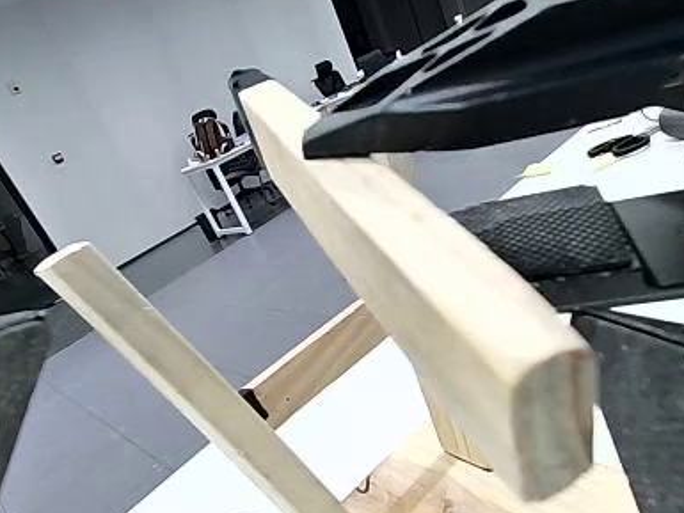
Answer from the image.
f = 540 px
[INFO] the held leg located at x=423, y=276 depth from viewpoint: 7.9 cm.
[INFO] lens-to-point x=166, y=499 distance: 45.2 cm.
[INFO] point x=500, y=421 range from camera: 7.0 cm.
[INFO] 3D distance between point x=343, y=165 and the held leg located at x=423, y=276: 3.1 cm.
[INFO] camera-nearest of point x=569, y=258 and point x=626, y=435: Point x=626, y=435.
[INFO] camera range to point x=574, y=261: 11.6 cm.
